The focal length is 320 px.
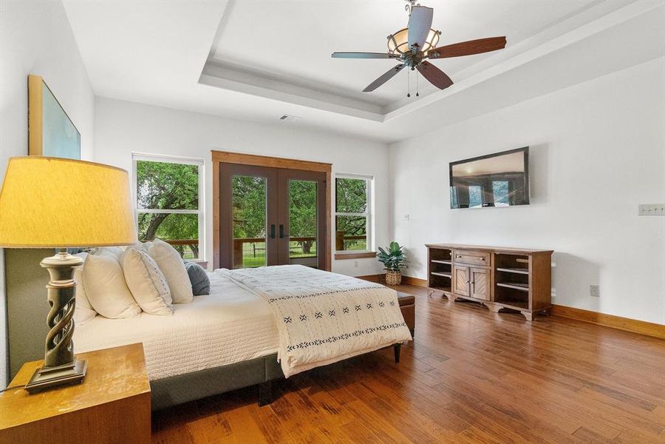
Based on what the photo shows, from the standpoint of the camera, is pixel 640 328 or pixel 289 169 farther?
pixel 289 169

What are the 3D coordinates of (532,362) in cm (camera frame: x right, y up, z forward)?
(157, -110, 255)

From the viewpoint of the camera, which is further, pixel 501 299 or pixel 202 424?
pixel 501 299

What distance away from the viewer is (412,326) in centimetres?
284

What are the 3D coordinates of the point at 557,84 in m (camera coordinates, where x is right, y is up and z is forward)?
(2.57, 1.56, 3.70)

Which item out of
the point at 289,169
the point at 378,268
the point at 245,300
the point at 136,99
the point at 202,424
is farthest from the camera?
the point at 378,268

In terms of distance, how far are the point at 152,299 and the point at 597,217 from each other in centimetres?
435

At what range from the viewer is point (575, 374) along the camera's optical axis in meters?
2.33

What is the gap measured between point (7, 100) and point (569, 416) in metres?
3.15

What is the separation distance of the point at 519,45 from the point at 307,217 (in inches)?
145

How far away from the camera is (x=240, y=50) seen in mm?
3404

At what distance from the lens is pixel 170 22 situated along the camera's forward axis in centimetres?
255

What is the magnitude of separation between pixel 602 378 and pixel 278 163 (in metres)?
4.49

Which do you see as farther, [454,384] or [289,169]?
[289,169]

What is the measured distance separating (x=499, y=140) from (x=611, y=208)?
160 centimetres

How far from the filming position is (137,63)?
317cm

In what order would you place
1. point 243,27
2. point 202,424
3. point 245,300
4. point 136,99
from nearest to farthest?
1. point 202,424
2. point 245,300
3. point 243,27
4. point 136,99

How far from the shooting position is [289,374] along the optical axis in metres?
1.94

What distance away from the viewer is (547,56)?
304 centimetres

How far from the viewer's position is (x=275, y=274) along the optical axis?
10.1 feet

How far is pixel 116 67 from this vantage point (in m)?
3.26

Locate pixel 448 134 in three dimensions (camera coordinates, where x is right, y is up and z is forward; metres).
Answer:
(1.89, 1.42, 5.26)

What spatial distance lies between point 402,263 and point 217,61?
4.35 m
